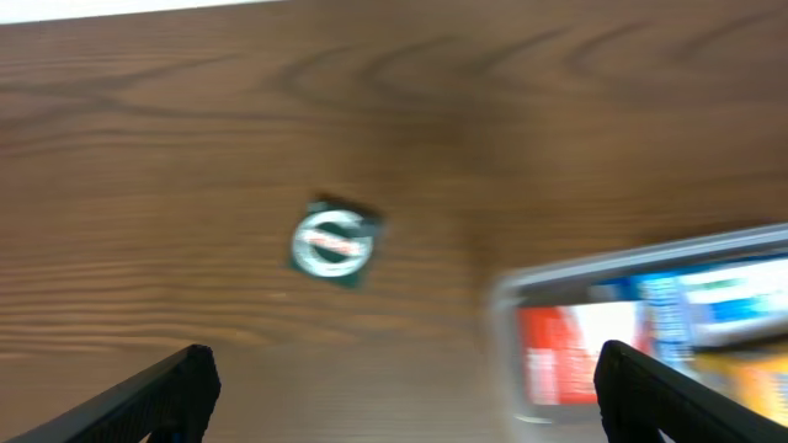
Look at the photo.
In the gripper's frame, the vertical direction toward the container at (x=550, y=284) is down.
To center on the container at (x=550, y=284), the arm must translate right.
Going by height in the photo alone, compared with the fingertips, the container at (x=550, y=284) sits higher.
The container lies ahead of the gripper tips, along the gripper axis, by 21.5 centimetres.
